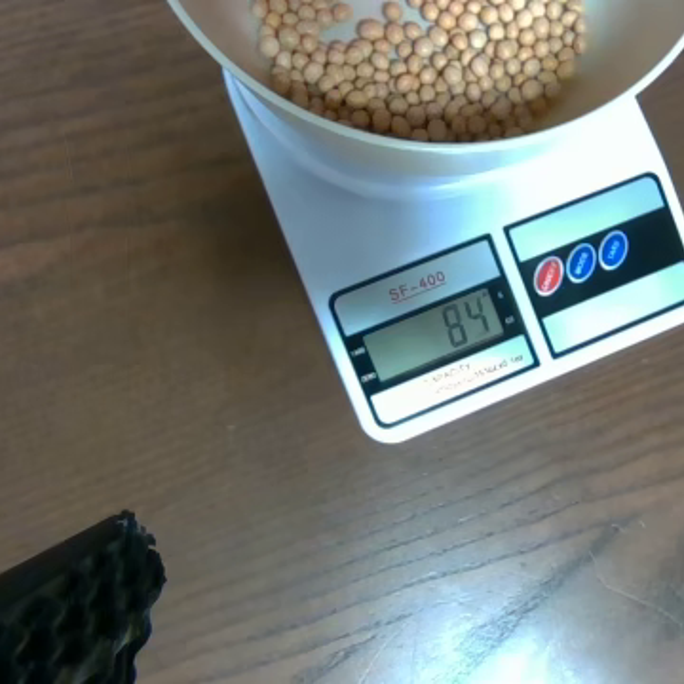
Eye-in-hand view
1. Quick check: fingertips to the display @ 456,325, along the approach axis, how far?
About 5.9 inches.
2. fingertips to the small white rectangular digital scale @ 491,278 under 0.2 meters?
Yes.
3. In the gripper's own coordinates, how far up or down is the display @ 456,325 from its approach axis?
1.1 inches down.
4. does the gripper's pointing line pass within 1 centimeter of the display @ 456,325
No.
